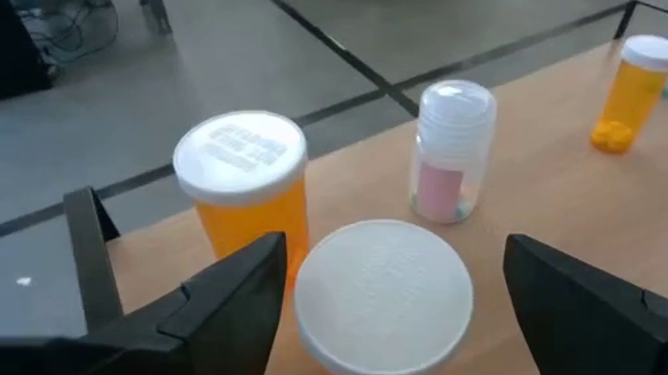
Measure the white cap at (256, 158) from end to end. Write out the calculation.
Physical span ~ 4.5 cm
Edge pixels: (174, 158), (306, 158)
Span in the image = 306 - 174 = 132 px
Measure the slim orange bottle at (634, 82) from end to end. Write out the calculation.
Physical span ~ 6.5 cm
Edge pixels: (598, 148), (660, 37)
Span in the image = sqrt((660 - 598)**2 + (148 - 37)**2) = 127 px
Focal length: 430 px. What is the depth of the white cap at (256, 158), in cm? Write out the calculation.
Depth = focal length * physical span / span in the image = 430 * 4.5 / 132 = 14.7 cm
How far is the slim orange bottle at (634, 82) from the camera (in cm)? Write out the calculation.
Depth = focal length * physical span / span in the image = 430 * 6.5 / 127 = 22.0 cm
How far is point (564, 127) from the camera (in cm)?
26.8
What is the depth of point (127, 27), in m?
2.769
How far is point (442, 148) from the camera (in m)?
0.183
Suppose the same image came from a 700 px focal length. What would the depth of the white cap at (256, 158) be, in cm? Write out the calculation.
Depth = focal length * physical span / span in the image = 700 * 4.5 / 132 = 23.9 cm
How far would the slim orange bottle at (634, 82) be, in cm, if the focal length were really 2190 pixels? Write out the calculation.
Depth = focal length * physical span / span in the image = 2190 * 6.5 / 127 = 112.1 cm
